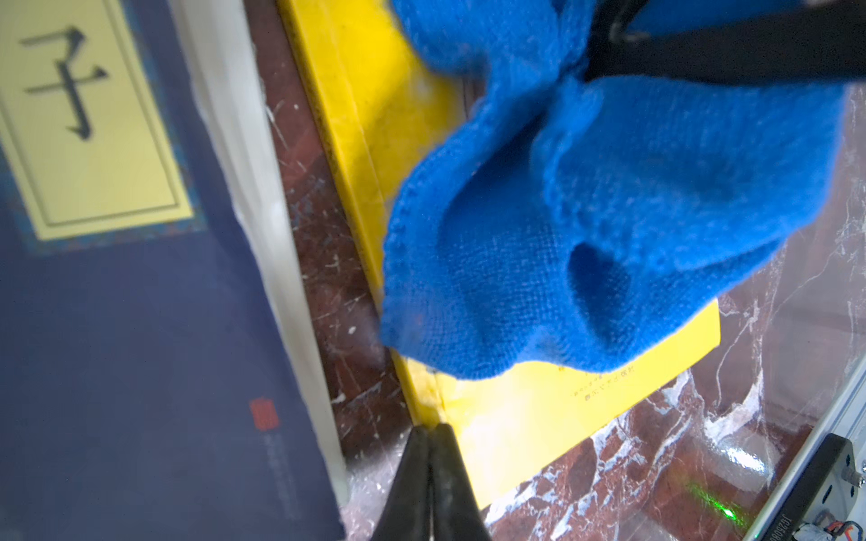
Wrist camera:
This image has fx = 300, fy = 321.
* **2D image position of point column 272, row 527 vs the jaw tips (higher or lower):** lower
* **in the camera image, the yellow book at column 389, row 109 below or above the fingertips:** above
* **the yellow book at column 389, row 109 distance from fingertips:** 0.093 m
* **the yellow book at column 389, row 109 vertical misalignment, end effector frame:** up: 0.087 m
